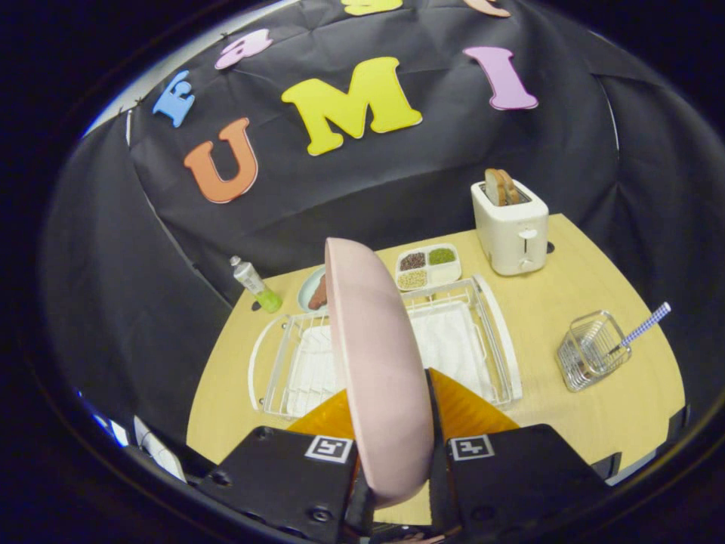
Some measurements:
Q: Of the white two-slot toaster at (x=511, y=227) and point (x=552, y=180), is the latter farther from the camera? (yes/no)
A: Yes
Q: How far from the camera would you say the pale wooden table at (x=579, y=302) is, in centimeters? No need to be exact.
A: About 32 cm
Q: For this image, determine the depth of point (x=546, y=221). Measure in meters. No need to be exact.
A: About 0.35 m
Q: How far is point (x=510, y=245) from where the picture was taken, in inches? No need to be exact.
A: About 16 in
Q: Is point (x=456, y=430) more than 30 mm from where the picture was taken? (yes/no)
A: Yes
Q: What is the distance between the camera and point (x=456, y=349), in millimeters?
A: About 378 mm
